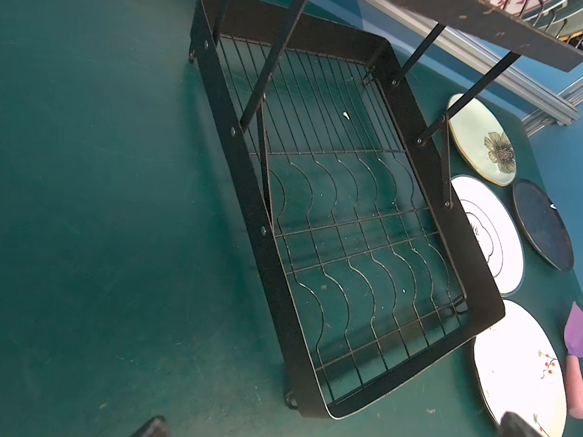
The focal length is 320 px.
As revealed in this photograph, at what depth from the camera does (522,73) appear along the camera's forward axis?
2.115 ft

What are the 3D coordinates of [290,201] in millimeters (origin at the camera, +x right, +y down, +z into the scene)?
(1, -15, 368)

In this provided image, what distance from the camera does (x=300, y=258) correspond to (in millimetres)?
346

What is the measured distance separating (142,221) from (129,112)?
0.105 m

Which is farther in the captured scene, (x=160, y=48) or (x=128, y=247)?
(x=160, y=48)

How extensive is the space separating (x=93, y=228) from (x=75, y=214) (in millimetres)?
17

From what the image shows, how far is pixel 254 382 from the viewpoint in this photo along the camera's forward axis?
28.2 centimetres

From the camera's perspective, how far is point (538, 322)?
483mm

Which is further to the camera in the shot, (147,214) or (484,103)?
(484,103)

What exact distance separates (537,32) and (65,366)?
397 millimetres

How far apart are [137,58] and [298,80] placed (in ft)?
0.618

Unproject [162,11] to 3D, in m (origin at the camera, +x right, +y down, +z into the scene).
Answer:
(-0.140, -0.214, 0.400)

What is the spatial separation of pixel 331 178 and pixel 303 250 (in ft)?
0.344

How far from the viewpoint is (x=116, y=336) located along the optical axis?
0.260 m

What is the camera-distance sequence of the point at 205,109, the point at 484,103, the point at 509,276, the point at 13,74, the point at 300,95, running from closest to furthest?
the point at 13,74
the point at 205,109
the point at 300,95
the point at 509,276
the point at 484,103

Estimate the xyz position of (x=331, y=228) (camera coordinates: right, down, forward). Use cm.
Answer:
(4.8, 1.4, 37.7)

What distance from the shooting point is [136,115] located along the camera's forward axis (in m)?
0.338

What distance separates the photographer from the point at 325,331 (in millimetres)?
326

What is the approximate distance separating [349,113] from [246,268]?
27.1 centimetres

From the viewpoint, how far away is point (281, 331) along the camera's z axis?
0.911 feet

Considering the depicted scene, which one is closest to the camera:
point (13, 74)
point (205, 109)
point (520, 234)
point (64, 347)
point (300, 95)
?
point (64, 347)

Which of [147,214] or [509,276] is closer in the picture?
[147,214]

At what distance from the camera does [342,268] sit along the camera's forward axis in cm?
36.2
